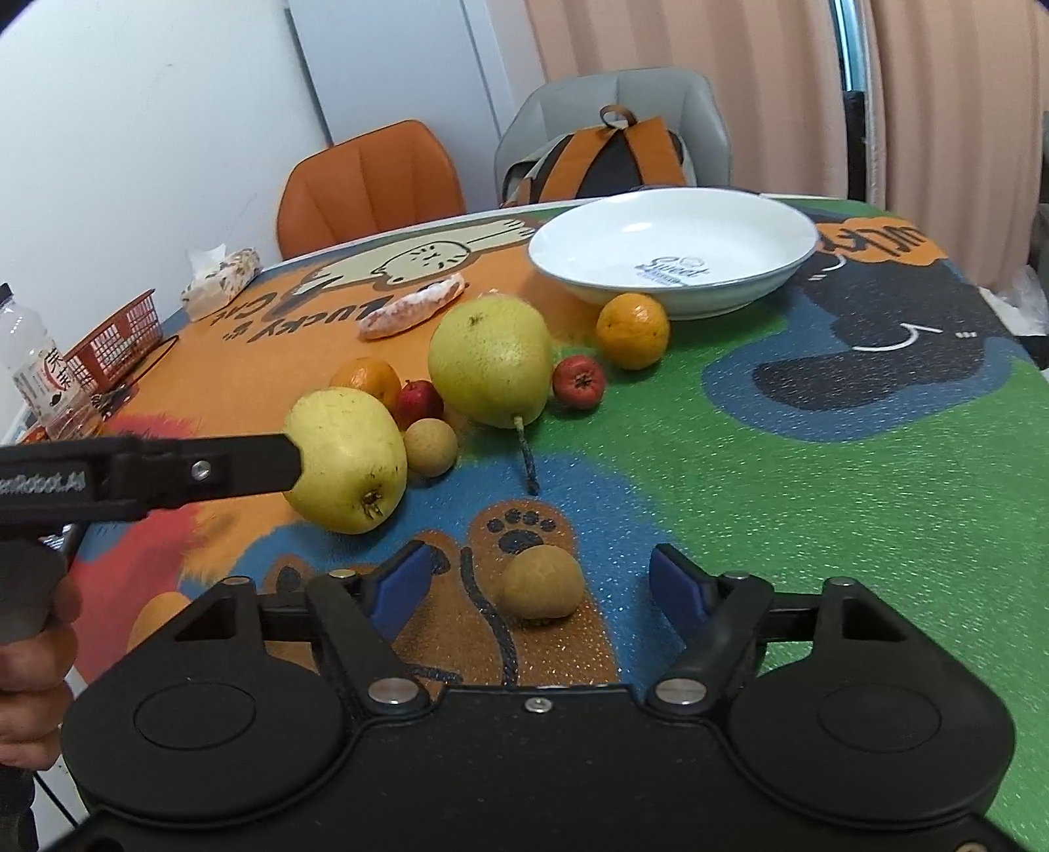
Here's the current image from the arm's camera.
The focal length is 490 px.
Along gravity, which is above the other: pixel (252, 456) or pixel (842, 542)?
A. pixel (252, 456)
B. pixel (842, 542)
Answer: A.
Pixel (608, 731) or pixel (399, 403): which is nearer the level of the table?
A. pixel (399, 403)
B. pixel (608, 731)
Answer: A.
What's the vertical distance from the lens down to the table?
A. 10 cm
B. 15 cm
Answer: B.
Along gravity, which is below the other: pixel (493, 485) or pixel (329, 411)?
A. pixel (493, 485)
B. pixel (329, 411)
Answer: A.
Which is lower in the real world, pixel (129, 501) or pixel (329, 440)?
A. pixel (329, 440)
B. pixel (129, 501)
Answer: A.
